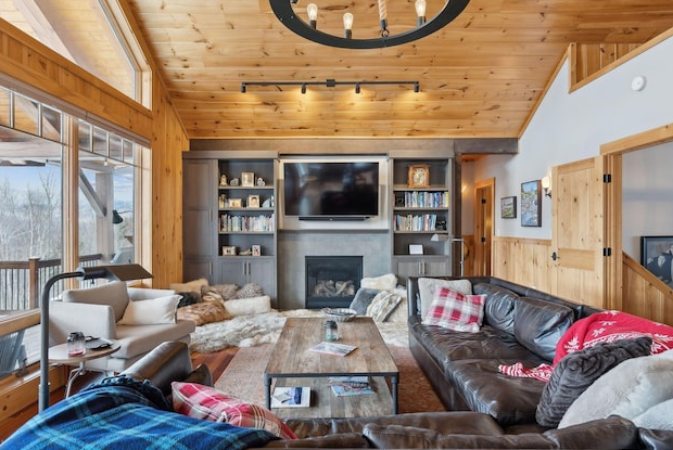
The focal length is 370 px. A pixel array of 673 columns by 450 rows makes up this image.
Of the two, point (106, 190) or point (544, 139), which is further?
point (544, 139)

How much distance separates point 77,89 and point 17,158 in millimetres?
891

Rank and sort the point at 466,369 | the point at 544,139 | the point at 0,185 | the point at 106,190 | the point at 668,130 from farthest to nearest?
the point at 544,139
the point at 106,190
the point at 668,130
the point at 0,185
the point at 466,369

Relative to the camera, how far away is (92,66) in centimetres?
365

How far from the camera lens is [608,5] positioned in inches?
160

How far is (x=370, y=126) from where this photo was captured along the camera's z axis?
561 centimetres

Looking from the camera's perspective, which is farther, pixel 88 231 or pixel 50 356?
pixel 88 231

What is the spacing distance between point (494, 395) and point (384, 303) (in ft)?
9.92

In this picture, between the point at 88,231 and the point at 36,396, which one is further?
the point at 88,231

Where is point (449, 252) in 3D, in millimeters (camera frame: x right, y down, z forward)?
(1729, 415, 5573)

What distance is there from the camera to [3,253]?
2.71 meters

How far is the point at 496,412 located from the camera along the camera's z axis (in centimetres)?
173

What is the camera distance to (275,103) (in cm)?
527

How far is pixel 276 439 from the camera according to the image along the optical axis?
0.90 meters

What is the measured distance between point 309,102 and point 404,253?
2730 millimetres

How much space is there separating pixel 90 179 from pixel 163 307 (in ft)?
5.08

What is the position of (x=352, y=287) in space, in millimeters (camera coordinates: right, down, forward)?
(249, 996, 5773)

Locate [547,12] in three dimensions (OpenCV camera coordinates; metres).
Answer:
(2.37, -2.39, 4.12)

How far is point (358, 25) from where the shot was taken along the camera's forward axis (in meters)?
4.20

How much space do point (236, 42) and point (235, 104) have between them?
3.33 ft

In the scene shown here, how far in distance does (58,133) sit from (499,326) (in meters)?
4.16

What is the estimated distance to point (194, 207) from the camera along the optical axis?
5.56 m

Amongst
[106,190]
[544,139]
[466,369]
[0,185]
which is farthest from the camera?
[544,139]
